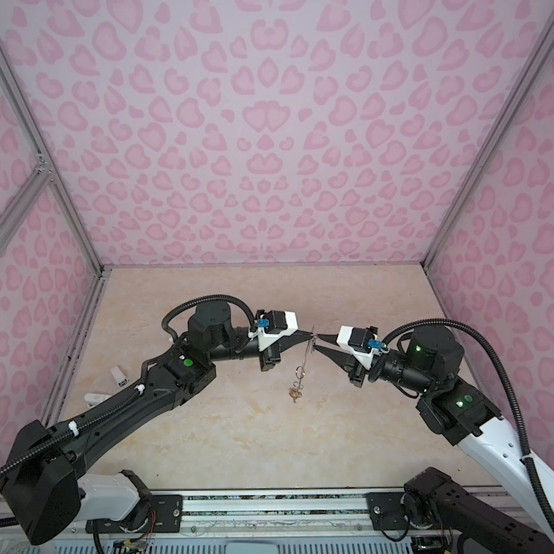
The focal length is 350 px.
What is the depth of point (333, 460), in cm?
82.2
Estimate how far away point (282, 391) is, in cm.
93.4
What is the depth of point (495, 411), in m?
0.501
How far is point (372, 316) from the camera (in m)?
1.090
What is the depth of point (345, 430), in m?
0.870
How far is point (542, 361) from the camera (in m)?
0.821
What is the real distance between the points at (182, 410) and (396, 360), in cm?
56.1
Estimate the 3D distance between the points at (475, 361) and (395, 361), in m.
0.648
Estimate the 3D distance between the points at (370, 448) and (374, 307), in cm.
45.4
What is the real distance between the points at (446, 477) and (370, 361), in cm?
30.6
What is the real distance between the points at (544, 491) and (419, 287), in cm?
83.2
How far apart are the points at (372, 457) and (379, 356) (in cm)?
38.4
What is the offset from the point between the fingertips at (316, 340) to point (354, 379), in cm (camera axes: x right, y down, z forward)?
4.9, 5.4, -7.6
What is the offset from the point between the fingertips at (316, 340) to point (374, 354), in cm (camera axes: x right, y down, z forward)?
10.4, 2.3, -1.8
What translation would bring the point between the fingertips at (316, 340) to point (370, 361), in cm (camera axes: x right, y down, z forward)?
7.4, 2.3, -8.4
